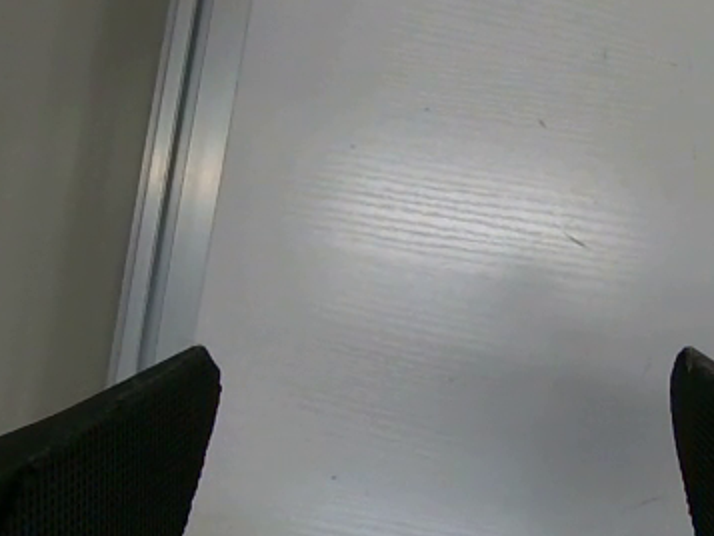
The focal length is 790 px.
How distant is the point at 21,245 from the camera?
0.424 m

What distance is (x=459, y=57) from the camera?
374 mm

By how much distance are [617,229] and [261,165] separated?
0.175 meters

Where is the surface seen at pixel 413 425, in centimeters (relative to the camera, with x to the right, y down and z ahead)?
(2.8, 7.5, 37.7)

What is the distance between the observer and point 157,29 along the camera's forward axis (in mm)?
410

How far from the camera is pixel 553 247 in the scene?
1.194 feet

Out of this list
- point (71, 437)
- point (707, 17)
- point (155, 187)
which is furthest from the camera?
point (155, 187)

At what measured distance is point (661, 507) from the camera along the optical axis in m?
0.352

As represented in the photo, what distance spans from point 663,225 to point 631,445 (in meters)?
0.105

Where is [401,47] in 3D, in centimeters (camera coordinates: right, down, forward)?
(2.2, -10.6, 38.0)

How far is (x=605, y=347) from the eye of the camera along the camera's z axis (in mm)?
358

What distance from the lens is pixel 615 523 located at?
0.357 metres

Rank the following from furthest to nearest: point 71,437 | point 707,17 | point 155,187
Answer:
point 155,187 → point 707,17 → point 71,437

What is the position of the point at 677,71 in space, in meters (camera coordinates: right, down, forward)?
(0.150, -0.093, 0.352)

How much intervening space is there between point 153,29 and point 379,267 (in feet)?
0.543

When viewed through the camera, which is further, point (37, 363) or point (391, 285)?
point (37, 363)

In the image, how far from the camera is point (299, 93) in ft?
1.280

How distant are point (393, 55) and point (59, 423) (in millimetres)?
302

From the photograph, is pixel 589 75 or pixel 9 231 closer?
pixel 589 75

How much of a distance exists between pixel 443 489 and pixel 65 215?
0.234 metres

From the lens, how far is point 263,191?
39.4cm

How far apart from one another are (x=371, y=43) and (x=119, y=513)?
0.308 meters

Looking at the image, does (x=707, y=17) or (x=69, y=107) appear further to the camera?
(x=69, y=107)
